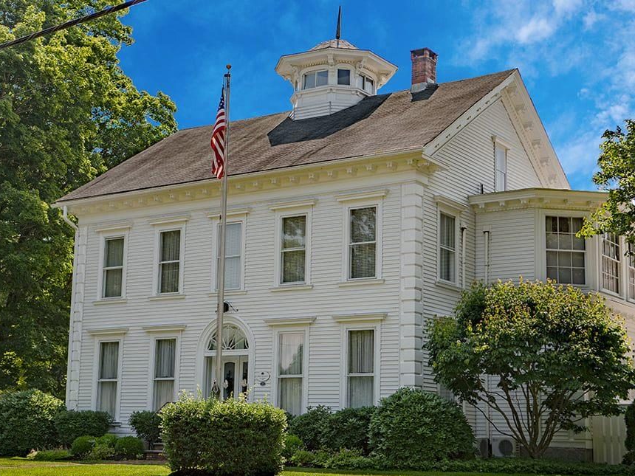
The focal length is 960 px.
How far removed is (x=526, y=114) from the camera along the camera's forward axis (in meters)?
29.8

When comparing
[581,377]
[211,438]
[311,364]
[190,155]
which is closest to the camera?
[211,438]

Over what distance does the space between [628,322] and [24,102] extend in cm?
2107

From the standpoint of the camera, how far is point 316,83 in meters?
31.3

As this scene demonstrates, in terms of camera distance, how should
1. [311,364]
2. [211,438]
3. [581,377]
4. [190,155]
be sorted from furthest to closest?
[190,155] → [311,364] → [581,377] → [211,438]

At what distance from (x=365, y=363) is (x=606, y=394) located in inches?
236

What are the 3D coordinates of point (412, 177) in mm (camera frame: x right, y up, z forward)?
(2340, 1494, 23622)

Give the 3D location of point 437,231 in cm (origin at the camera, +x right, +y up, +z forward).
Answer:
(307, 17, 2451)

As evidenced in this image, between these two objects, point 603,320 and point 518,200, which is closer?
point 603,320

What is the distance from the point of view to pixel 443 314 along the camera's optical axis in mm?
24539

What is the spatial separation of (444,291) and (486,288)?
222 cm

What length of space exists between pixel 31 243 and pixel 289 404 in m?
12.4

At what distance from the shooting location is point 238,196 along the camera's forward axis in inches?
1058

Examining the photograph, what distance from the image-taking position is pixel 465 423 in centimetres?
2195

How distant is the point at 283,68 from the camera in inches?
1263

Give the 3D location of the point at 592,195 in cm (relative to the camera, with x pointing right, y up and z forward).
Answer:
(717, 110, 2501)

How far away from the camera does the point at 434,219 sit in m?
24.4

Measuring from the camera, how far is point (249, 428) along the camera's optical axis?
17190 millimetres

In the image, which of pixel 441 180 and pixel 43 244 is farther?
pixel 43 244

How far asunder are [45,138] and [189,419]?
18.4m

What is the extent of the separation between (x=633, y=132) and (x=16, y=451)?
18.7 m

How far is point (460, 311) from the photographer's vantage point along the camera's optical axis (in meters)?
22.4

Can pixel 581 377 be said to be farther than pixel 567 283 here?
No
